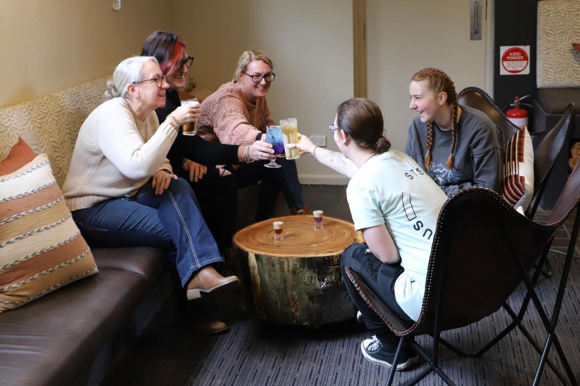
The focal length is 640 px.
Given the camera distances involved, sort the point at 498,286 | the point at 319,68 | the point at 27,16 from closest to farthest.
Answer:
the point at 498,286, the point at 27,16, the point at 319,68

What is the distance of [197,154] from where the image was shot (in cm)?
307

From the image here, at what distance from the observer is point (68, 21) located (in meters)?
3.29

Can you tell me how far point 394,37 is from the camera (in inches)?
189

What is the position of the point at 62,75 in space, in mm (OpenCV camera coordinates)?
(-1157, -598, 3238)

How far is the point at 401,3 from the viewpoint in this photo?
4.73 m

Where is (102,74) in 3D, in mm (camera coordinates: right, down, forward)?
(-1076, -679, 3652)

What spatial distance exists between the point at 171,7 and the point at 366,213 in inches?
128

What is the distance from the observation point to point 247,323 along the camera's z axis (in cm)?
270

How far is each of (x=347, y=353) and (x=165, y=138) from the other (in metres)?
1.10

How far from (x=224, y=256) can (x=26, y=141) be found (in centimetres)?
110

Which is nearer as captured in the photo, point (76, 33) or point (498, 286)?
point (498, 286)

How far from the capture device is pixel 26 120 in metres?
2.66

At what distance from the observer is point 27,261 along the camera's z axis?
203 centimetres

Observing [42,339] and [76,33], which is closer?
[42,339]

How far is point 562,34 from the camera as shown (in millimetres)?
4336

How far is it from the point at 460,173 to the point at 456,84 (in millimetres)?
2294

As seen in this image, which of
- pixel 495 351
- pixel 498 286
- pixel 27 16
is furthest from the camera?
pixel 27 16

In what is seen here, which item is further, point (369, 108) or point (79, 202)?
point (79, 202)

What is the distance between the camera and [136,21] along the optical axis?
13.2 feet

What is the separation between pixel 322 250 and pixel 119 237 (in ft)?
2.70

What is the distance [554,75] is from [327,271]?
281 cm

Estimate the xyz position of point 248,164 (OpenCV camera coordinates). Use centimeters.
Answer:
(-23, -15, 349)
